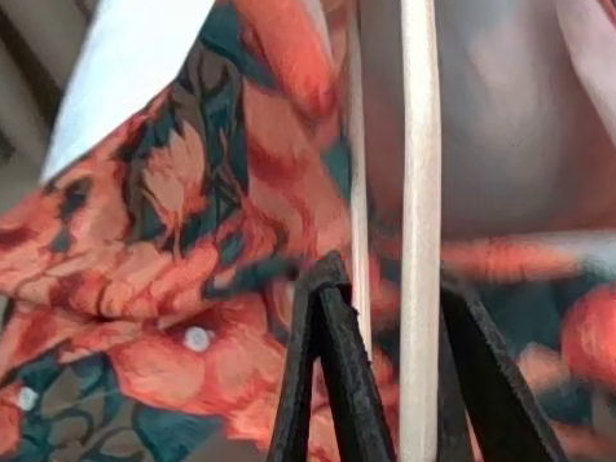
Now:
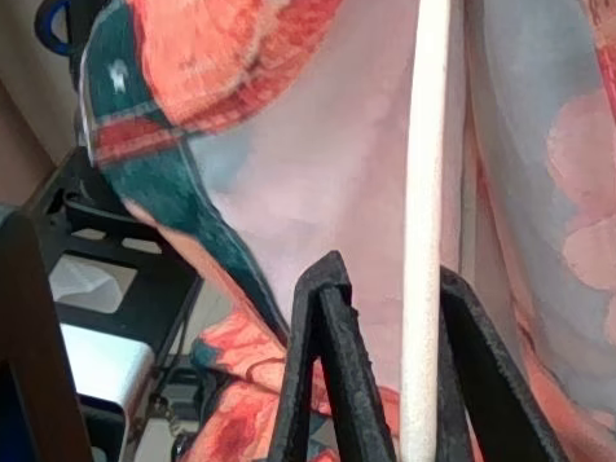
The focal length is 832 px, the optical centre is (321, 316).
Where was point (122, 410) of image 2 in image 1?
out of view
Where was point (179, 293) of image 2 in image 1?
out of view
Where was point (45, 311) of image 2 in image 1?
out of view
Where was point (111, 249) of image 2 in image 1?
out of view
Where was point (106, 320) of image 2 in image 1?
out of view
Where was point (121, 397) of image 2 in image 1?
out of view
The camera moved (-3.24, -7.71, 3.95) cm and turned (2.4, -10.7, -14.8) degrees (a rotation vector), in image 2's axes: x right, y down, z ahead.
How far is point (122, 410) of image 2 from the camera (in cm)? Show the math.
In image 1: out of view, so can't triangulate
Estimated depth ≈ 55.1 cm
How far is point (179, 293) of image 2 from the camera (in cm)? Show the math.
In image 1: out of view, so can't triangulate
Estimated depth ≈ 63.7 cm
